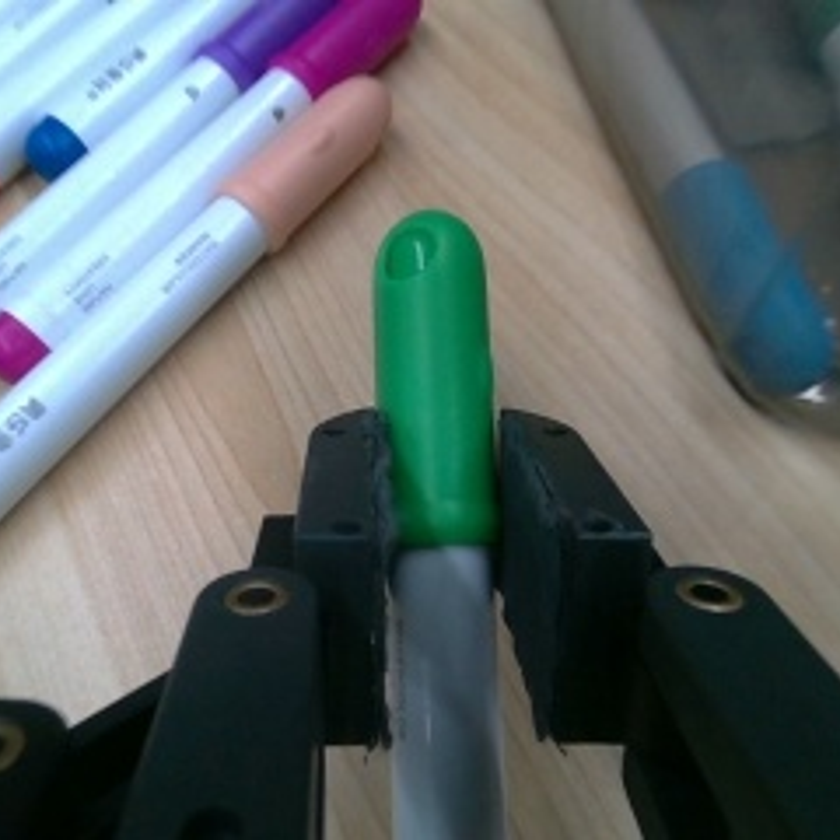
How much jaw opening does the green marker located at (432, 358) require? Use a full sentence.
A gripper closing on the green marker located at (432, 358) needs an opening of about 0.6 in.

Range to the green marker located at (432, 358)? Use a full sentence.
Relative to the camera, the green marker located at (432, 358) sits at a depth of 4.1 in.

